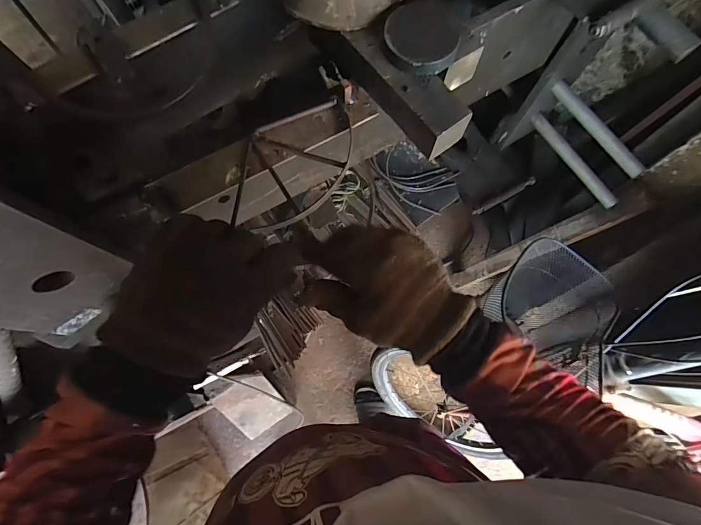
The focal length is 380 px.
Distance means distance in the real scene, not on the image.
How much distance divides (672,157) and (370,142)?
67.2 cm

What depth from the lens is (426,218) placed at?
1.016 meters

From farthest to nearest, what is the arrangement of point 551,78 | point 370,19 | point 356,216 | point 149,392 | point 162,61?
point 356,216 > point 551,78 > point 162,61 > point 370,19 > point 149,392

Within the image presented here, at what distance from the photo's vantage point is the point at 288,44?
624 millimetres

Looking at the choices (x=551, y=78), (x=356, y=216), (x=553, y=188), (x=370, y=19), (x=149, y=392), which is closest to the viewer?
(x=149, y=392)

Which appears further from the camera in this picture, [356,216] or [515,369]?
[356,216]

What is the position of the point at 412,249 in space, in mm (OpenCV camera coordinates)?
(54, -11, 327)

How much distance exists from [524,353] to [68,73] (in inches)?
24.16

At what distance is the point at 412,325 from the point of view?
1.012 feet

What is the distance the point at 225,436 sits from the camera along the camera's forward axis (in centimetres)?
124.4

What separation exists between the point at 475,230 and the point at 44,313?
128.7 centimetres

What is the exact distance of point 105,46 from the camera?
0.455 m

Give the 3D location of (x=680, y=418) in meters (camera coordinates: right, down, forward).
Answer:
(0.686, 0.325, 0.773)

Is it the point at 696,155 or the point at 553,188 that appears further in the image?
the point at 553,188

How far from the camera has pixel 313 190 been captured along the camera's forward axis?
100.3 centimetres

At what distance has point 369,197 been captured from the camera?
102.2 cm

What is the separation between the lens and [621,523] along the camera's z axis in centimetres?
17.5

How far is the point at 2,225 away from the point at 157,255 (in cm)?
10.1

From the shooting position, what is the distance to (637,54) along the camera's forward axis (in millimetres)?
857

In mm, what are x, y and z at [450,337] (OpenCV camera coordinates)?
(83, 62, 308)

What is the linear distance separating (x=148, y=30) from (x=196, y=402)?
89.1 cm

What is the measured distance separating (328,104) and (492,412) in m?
0.363

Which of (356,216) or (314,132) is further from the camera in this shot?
(356,216)
